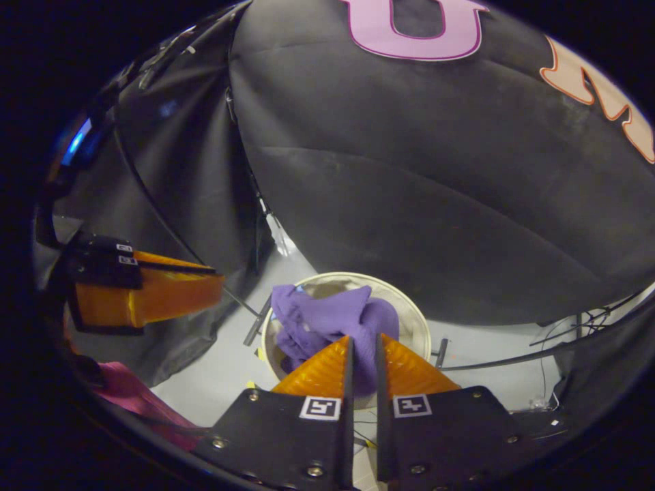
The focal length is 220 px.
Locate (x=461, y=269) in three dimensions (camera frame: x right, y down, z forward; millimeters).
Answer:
(349, 72, 491)

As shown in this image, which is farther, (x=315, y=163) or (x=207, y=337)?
(x=207, y=337)

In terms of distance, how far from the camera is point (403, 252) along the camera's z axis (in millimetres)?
553

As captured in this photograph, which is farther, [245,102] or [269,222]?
[269,222]

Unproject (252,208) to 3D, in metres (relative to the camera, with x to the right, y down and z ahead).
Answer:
(-0.275, -0.152, 0.751)

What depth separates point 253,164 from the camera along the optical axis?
0.577 metres

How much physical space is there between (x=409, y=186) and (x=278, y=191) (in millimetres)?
370

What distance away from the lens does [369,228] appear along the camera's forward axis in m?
0.554

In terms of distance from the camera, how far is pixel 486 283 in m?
0.474

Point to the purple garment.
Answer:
[333,320]

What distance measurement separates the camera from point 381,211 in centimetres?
49.7

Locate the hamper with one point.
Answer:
[418, 327]

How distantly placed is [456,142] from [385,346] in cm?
39.9

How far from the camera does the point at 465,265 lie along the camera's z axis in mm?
473

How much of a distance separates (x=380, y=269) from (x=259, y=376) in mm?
764

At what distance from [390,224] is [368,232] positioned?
0.247 ft

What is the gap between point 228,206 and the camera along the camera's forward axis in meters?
0.632

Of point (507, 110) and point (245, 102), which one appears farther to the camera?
point (245, 102)

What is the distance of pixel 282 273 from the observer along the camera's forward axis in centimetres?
97.1
